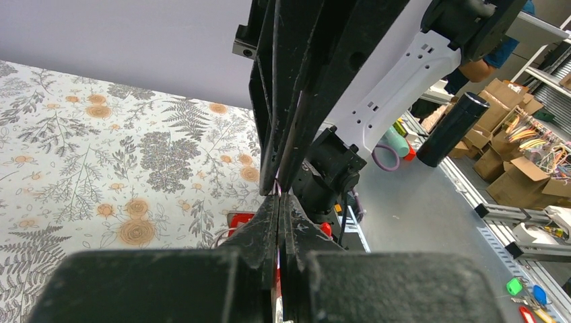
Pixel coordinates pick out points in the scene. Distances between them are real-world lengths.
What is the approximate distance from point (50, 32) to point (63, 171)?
0.326 meters

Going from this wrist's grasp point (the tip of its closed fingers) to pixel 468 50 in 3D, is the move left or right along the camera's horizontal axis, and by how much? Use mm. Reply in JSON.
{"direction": "right", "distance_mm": 244}

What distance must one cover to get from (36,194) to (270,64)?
0.403m

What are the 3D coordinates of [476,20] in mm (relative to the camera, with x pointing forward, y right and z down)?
(370, 245, -186)

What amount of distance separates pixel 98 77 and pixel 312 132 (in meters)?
0.663

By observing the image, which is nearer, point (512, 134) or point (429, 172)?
point (429, 172)

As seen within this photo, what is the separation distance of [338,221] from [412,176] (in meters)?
0.326

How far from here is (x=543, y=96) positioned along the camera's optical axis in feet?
10.777

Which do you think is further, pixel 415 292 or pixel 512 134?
pixel 512 134

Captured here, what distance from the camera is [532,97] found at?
3.156 metres

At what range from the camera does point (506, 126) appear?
300.9 cm

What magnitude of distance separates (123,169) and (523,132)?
3503mm

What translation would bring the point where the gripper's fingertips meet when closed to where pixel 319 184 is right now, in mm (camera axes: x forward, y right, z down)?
(332, 56, 14)

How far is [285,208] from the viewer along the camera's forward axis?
11.7 cm

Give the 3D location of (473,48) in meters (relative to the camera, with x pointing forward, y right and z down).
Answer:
(0.377, 0.245, -0.152)

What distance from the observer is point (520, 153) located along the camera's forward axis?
2.637m

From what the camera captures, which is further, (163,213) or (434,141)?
(434,141)

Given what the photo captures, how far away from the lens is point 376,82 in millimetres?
781

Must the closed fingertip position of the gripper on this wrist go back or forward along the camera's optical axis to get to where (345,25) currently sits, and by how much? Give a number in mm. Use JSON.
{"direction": "back", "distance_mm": 34}

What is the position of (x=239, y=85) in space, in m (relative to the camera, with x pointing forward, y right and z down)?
(0.704, -0.116, -0.193)

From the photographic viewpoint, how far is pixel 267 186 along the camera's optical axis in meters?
0.158

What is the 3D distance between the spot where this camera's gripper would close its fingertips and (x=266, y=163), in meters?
0.021

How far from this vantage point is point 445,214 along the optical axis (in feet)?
2.171

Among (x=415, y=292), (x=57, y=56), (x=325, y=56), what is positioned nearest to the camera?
(x=415, y=292)

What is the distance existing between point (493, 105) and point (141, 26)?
11.765 ft

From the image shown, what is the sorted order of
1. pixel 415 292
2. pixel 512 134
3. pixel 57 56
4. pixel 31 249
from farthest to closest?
pixel 512 134 > pixel 57 56 > pixel 31 249 > pixel 415 292

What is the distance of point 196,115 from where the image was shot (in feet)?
2.055
